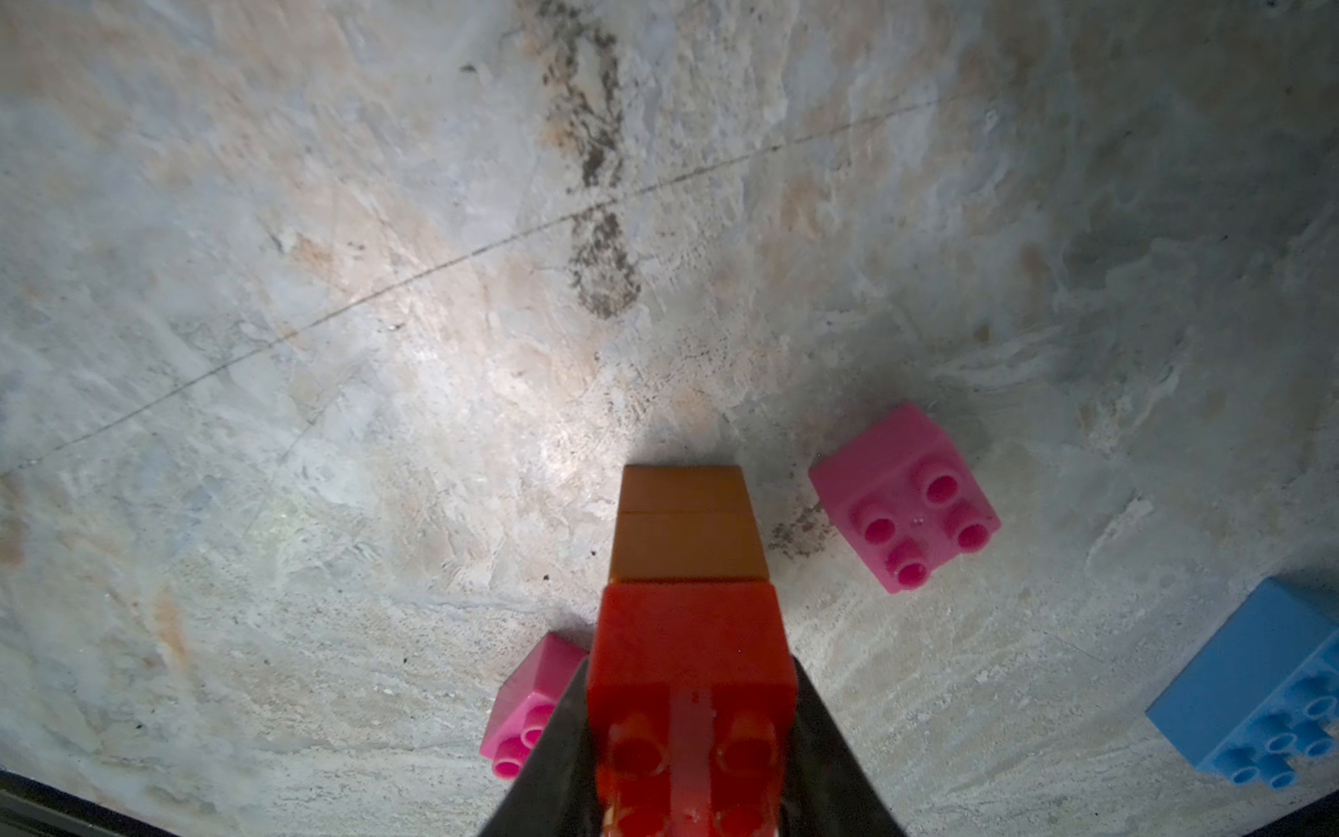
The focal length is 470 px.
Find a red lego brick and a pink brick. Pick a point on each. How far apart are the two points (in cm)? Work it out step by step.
Red lego brick: at (690, 684), depth ≈ 7.2 cm
Pink brick: at (899, 492), depth ≈ 11.0 cm
Difference in the image plane ≈ 5.4 cm
Depth difference = 11.0 - 7.2 = 3.8 cm
Total distance = sqrt(difference in the image plane^2 + depth difference^2) = sqrt(5.4^2 + 3.8^2) = 6.6 cm
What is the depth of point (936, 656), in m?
0.16
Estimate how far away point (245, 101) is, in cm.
8.7
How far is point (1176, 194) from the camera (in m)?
0.10
